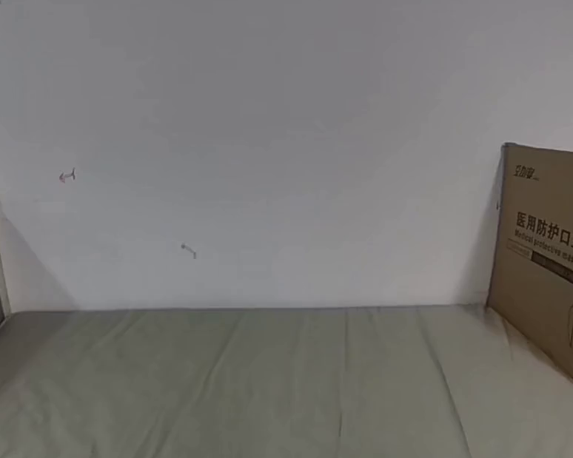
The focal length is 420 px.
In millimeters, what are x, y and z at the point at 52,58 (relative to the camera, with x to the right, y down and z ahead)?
(-609, -487, 972)

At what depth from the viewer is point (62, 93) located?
99.6 centimetres

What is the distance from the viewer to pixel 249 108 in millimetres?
1065

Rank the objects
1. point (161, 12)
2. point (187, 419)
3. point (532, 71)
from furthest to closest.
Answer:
point (532, 71) > point (161, 12) > point (187, 419)

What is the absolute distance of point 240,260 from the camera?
1.145m

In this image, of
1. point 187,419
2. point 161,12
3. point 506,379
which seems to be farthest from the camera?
point 161,12

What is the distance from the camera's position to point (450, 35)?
106.9cm

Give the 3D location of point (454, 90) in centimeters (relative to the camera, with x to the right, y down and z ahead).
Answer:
(47.7, -39.5, 110.7)

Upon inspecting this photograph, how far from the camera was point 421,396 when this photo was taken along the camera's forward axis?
2.423 ft

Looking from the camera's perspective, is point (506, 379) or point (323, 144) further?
point (323, 144)

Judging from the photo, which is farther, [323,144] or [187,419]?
[323,144]

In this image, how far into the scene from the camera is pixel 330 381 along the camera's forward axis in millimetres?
791

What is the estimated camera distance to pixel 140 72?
1013 mm

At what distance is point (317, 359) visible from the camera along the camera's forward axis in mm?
877

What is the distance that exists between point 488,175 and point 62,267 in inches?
50.17

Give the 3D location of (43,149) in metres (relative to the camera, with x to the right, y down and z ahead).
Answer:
(-0.656, -0.241, 1.020)

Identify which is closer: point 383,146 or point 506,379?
point 506,379

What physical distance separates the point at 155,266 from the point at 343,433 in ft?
2.348

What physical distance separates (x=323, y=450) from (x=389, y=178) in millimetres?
764

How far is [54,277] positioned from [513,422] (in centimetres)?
120.7

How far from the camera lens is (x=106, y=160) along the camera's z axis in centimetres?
105.0

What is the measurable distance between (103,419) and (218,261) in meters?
0.585

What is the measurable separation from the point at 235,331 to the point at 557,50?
128.5 centimetres
